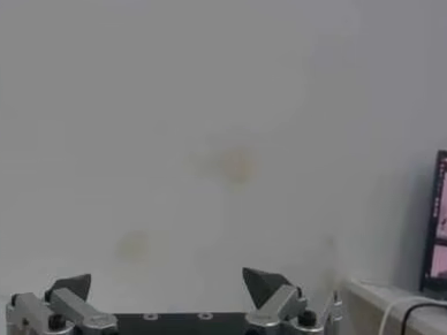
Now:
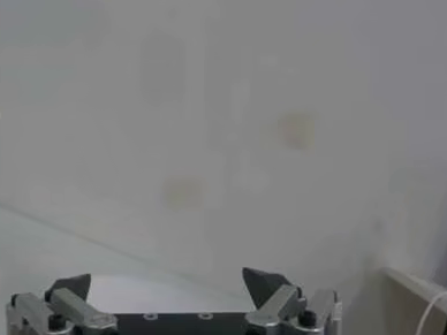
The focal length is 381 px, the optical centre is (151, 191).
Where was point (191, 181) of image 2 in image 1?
[144, 232]
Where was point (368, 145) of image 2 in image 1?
[302, 169]
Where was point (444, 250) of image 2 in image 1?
[395, 254]
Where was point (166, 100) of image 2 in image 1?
[105, 160]
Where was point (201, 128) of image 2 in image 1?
[143, 180]
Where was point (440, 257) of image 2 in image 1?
[393, 261]
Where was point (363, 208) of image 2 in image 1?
[312, 229]
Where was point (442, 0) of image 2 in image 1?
[338, 30]
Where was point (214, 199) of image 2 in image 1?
[169, 246]
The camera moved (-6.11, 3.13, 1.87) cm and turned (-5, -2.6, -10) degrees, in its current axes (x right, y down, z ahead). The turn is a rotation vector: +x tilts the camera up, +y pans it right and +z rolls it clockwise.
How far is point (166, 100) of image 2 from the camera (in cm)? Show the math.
Same point in image 1: (105, 160)
Lens distortion: small
Corrected for the turn = (105, 160) rotated by (5, 2.6, 10) degrees = (131, 120)
Shift in x = 131 - 166 = -35 px
Pixels from centre = 131 - 151 = -20 px
Depth = (focal length × move right - pixels from centre × move ahead) / shift = (381 × (-6.11) - (-20) × 1.87) / (-35) = (-2327.91 - (-37.4)) / (-35) = -2290.51 / (-35) = 65.4 cm
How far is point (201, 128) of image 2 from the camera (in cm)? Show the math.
Same point in image 1: (143, 180)
Lens distortion: small
Corrected for the turn = (143, 180) rotated by (5, 2.6, 10) degrees = (165, 147)
Shift in x = 165 - 201 = -36 px
Pixels from centre = 165 - 151 = 14 px
Depth = (focal length × move right - pixels from centre × move ahead) / shift = (381 × (-6.11) - 14 × 1.87) / (-36) = (-2327.91 - 26.18) / (-36) = -2354.09 / (-36) = 65.4 cm
